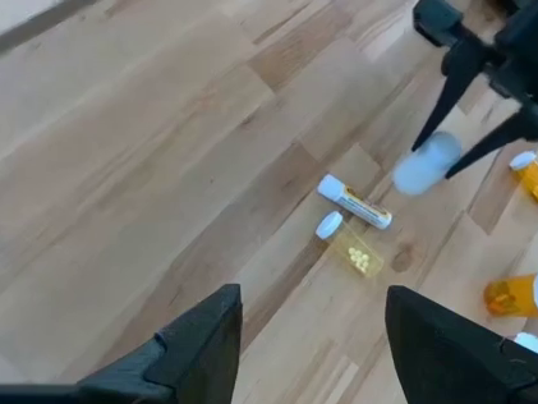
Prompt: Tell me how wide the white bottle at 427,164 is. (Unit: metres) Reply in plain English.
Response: 0.033 m or so.

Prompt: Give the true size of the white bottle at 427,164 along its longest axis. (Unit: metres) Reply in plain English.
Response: close to 0.069 m

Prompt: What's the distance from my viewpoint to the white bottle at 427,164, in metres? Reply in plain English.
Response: It's about 0.361 m away.

